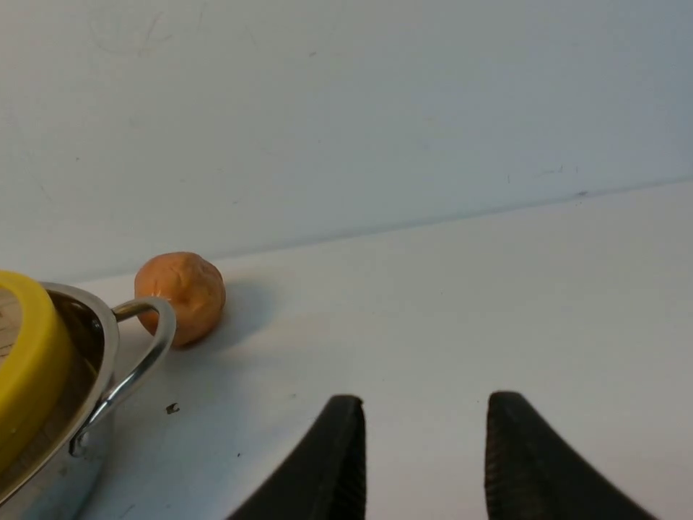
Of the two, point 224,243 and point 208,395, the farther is point 224,243.
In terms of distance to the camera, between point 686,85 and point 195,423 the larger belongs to point 686,85.
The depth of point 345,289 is 51.3 cm.
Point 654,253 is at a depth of 47.1 cm.
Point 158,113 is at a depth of 54.4 cm.
